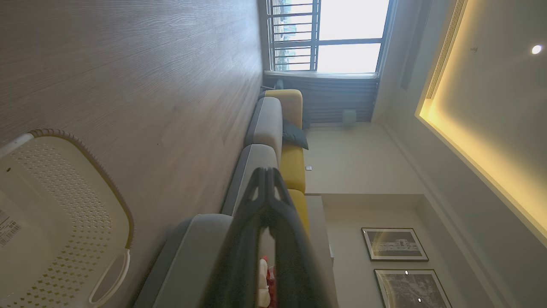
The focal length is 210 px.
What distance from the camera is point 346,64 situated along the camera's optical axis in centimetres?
410.1

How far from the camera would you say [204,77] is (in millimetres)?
1201

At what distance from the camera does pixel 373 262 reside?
2.06m

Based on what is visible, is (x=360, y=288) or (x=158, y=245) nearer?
(x=158, y=245)

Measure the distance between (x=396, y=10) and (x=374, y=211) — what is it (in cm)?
312.2

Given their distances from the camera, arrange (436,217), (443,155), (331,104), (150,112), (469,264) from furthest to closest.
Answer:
(331,104) > (443,155) > (436,217) > (469,264) > (150,112)

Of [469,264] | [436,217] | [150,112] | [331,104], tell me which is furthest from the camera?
[331,104]

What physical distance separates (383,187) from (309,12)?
3050mm

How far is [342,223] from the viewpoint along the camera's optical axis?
8.122ft

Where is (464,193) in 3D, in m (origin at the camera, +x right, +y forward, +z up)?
(2.156, 2.236, -0.523)

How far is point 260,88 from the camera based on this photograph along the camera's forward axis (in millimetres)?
3324

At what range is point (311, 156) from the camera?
3.27 m

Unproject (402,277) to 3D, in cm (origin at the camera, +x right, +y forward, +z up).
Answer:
(125.0, 192.1, -123.9)

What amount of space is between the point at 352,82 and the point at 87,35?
152.30 inches

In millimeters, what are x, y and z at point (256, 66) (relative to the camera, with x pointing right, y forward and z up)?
(-210, 2888, 1120)

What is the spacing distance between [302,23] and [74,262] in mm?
4112

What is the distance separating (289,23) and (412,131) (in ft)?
8.90

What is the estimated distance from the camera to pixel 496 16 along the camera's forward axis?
211.6 centimetres

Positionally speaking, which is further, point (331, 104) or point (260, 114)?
point (331, 104)

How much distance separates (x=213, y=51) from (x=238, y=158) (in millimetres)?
937

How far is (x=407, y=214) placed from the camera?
8.193 ft

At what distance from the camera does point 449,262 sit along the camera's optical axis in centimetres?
200.5
